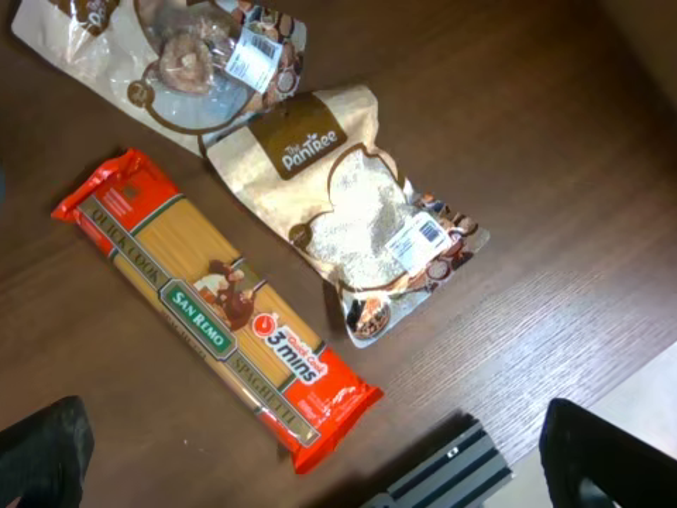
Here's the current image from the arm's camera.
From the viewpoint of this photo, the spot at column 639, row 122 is 48.2 cm away.
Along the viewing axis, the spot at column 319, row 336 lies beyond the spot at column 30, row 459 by 34.7 cm.
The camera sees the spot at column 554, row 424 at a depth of 9.3 cm.
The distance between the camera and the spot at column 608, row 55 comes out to 48.5 cm.
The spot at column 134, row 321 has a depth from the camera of 40.1 cm.
